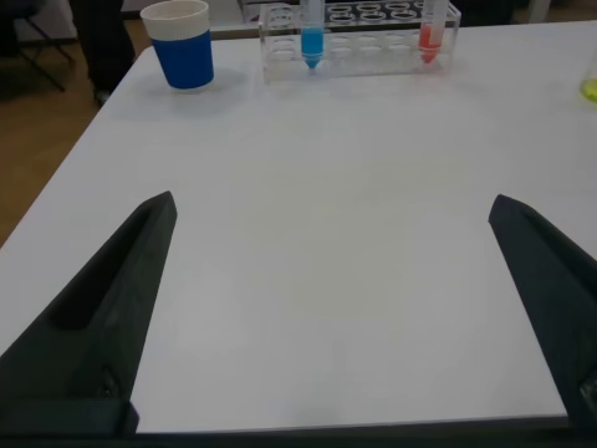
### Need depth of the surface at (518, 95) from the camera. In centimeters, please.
Approximately 46.1 centimeters.

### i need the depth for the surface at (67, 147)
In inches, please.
Approximately 70.0 inches.

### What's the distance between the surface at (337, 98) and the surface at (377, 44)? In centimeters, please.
Approximately 12.6 centimeters.

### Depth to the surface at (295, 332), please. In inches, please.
Approximately 9.9 inches.

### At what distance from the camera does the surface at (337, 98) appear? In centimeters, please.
Approximately 47.3 centimeters.

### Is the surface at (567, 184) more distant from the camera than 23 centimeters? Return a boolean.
True

